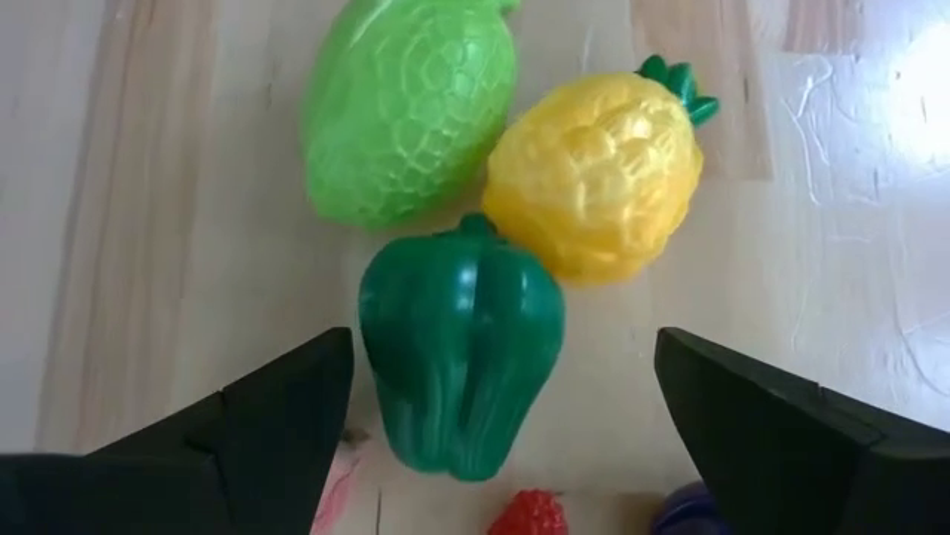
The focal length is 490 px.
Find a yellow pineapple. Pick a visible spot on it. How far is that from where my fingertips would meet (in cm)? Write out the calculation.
Where the fingertips would meet: pixel (517, 348), depth ≈ 10.9 cm
Yellow pineapple: pixel (603, 177), depth ≈ 9.9 cm
Ahead = object depth − fingertip depth = 9.9 − 10.9 = -1.0 cm
Right of the fingertips ≈ 1.7 cm
Down from the fingertips ≈ -3.6 cm
Total distance = √(ahead² + right² + down²) = √((-1.0)² + 1.7² + (-3.6)²) = 4.1 cm
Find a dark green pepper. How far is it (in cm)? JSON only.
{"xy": [444, 321], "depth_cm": 9.1}
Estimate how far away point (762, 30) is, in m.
0.167
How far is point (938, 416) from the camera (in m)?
0.142
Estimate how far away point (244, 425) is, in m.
0.064
